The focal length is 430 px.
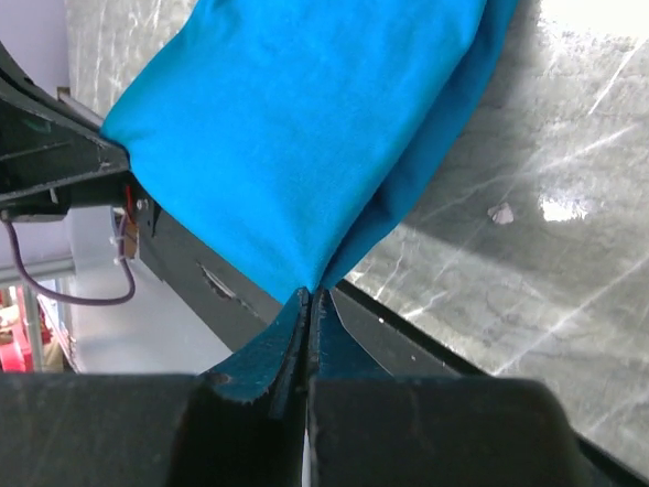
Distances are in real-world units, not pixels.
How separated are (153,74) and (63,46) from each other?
0.531 meters

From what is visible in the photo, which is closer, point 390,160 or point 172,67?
point 390,160

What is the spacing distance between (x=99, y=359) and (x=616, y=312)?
827 millimetres

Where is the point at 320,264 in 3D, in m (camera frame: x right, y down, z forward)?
(-0.001, 0.007, 0.145)

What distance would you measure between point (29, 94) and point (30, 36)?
1.597ft

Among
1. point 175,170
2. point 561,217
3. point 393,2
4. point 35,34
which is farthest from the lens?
point 35,34

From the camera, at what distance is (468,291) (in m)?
0.202

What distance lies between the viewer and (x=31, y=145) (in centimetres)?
26.5

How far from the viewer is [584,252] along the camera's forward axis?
0.162 metres

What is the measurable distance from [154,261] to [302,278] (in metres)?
0.374

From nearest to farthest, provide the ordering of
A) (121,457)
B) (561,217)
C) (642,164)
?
(121,457)
(642,164)
(561,217)

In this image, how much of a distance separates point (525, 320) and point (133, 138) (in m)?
0.237

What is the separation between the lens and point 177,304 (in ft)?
1.510

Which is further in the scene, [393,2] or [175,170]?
[175,170]

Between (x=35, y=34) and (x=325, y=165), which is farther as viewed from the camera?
(x=35, y=34)

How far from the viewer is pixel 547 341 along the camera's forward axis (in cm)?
17.9

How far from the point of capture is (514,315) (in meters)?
0.188

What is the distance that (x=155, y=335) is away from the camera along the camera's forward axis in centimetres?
52.9

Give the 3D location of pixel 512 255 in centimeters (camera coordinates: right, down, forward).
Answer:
(8.0, 0.5, 18.3)

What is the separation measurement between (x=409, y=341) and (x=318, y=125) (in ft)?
0.401

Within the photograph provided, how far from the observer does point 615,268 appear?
0.156 meters

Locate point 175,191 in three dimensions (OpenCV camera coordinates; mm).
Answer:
(-79, -28, 230)

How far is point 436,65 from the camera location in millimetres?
170
